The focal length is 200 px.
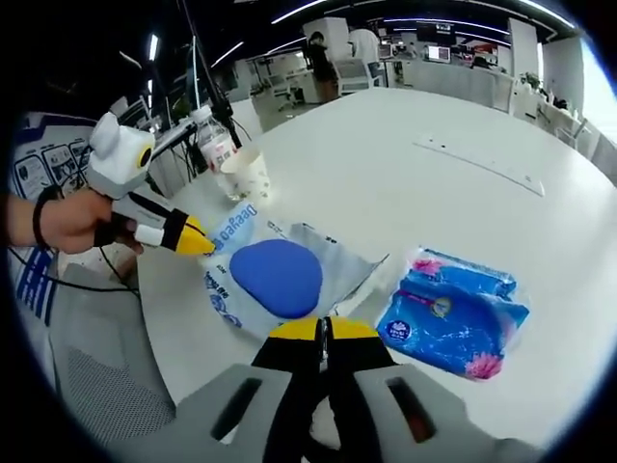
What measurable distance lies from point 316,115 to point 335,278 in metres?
0.604

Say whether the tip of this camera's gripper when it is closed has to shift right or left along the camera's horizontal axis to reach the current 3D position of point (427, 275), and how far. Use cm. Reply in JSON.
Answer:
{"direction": "right", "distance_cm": 8.3}

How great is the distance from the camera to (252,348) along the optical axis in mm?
164

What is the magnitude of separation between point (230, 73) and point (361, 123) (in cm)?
533.8

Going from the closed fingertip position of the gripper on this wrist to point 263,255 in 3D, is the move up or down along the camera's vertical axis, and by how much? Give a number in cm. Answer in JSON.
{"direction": "up", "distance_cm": 2.5}

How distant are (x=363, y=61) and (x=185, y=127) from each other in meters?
2.682

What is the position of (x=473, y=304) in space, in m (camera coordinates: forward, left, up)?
(0.124, -0.131, -0.066)

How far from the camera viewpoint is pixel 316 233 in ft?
0.742

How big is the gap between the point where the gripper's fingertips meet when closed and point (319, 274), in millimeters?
59

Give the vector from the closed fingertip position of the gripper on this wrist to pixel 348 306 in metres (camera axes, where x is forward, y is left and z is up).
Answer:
(0.043, -0.016, -0.017)

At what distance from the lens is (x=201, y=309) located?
0.205 metres

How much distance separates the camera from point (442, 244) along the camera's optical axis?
19.7 cm

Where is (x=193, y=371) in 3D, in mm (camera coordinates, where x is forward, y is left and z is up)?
(148, 136, -160)

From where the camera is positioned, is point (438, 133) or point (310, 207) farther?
point (438, 133)

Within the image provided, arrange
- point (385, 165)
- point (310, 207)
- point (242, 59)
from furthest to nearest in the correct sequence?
1. point (242, 59)
2. point (385, 165)
3. point (310, 207)

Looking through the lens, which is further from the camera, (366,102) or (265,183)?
(366,102)

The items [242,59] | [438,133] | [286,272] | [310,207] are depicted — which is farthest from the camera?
[242,59]

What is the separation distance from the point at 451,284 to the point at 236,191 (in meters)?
0.291

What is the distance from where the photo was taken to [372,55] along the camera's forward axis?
2.016 metres

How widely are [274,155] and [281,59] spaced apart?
5.263m

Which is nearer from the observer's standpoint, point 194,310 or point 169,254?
point 194,310

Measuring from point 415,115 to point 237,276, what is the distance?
59.4 centimetres

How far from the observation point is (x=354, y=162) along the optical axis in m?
0.347

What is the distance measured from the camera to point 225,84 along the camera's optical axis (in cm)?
380.3

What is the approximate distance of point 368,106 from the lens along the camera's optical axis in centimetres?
59.0

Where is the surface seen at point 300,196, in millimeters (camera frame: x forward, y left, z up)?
(311, 26, 46)

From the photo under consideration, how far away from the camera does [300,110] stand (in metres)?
3.526
